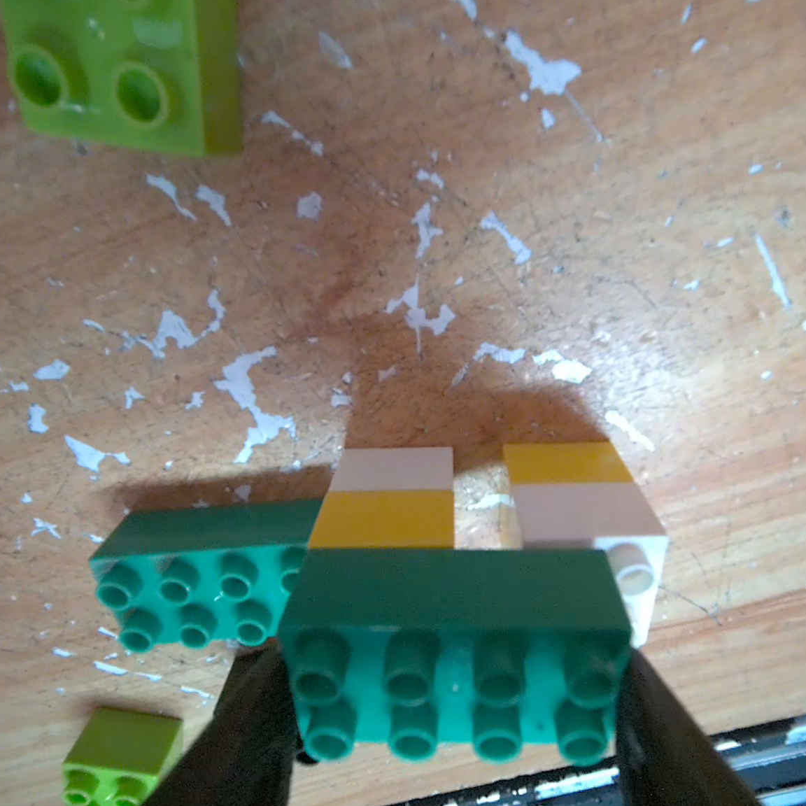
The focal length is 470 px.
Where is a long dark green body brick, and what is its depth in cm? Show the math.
Pixel: (439, 646)
Opposite edges: (284, 655), (628, 657)
Size in the image = √((628 − 284)² + (657 − 655)²) = 344 px
Physical size ≈ 6.1 cm
Distance from the camera = focal length × physical size / size in the image = 470 × 6.1 / 344 = 8.3 cm
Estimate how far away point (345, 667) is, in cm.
8.4
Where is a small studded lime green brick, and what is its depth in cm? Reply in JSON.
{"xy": [126, 751], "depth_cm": 17.0}
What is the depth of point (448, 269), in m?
0.114
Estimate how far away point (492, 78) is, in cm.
9.8
